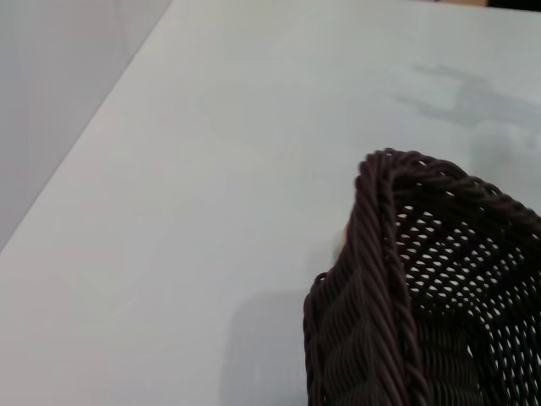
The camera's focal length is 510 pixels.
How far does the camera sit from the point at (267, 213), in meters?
Roughly 0.460 m
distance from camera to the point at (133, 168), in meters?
Roughly 0.501 m
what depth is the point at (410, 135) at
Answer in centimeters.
Roughly 52.5 cm
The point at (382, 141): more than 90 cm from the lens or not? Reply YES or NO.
NO
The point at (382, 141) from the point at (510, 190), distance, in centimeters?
Roughly 12.6 cm
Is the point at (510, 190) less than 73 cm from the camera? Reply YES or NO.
YES
